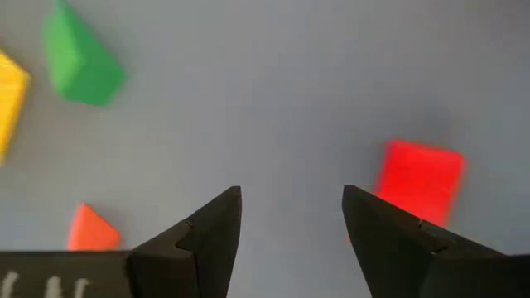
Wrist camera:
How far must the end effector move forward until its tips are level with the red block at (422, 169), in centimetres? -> ~0.6 cm.
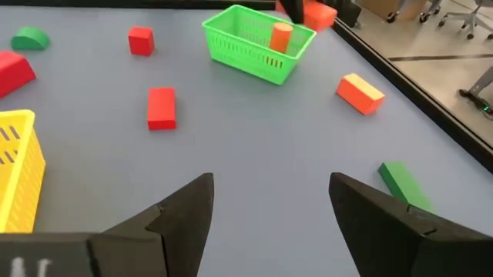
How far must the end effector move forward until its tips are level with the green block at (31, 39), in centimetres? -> ~27.0 cm.
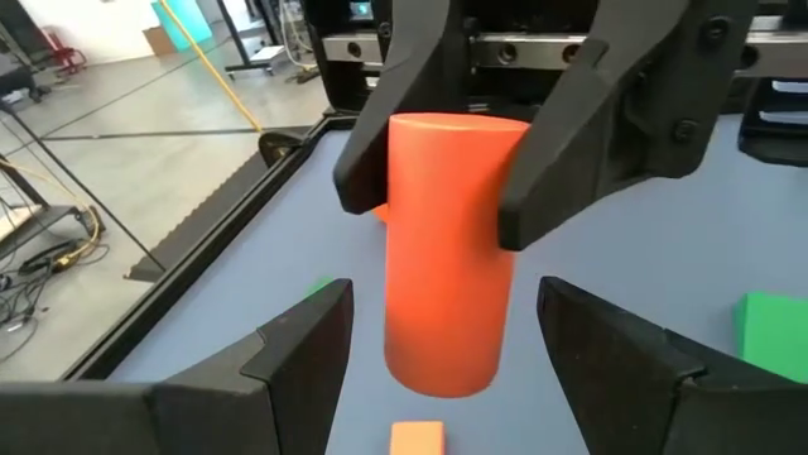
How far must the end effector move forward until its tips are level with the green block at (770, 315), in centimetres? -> ~11.0 cm.
